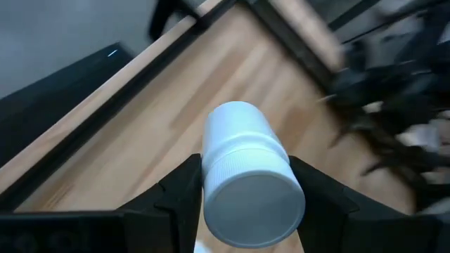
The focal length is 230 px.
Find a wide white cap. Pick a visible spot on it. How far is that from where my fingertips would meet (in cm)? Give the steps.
Where the fingertips would meet: pixel (247, 168), depth ≈ 11.0 cm
Wide white cap: pixel (254, 192), depth ≈ 7.6 cm
Forward = object depth − fingertip depth = 7.6 − 11.0 = -3.4 cm
Right of the fingertips ≈ -0.1 cm
Down from the fingertips ≈ 0.2 cm
Straight-line distance = √(forward² + right² + down²) = √((-3.4)² + (-0.1)² + 0.2²) = 3.4 cm
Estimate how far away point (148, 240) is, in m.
0.046
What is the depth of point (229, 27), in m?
0.482
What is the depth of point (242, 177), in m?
0.074
